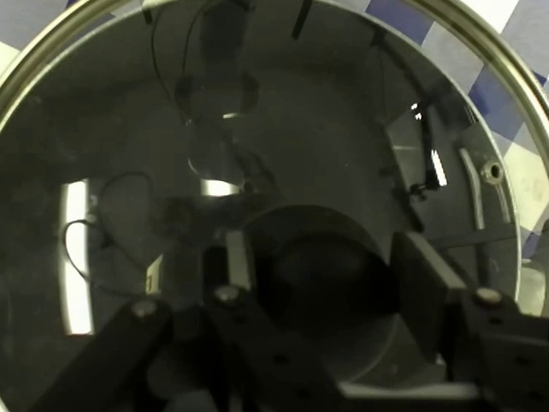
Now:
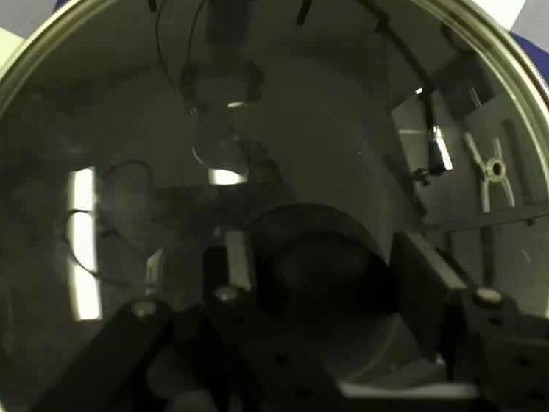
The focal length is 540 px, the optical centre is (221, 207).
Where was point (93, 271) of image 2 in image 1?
[89, 278]
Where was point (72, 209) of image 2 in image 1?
[71, 221]
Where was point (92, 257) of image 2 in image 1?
[88, 265]
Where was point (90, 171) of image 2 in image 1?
[82, 182]
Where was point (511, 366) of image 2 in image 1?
on the gripper
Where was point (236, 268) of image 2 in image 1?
on the gripper
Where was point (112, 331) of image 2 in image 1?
on the gripper
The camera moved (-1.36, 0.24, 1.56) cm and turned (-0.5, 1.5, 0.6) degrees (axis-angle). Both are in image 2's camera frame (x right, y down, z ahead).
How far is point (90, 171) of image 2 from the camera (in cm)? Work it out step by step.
Same point in image 1: (82, 182)
Lens distortion: small
With the camera's turn undone = (82, 182) rotated by (0.5, -1.5, -0.6) degrees = (66, 179)
Parallax in x = 66 - 90 = -24 px
Pixels from centre = 66 - 221 = -155 px
Depth = (focal length * move right - pixels from centre * move ahead) / parallax = (540 * (-1.36) - (-155) * 1.56) / (-24) = (-734.4 - (-241.8)) / (-24) = -492.6 / (-24) = 20.5 cm
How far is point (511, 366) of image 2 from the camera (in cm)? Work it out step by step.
Same point in image 1: it moves with the camera, so can't triangulate
Depth by eye: about 9.5 cm
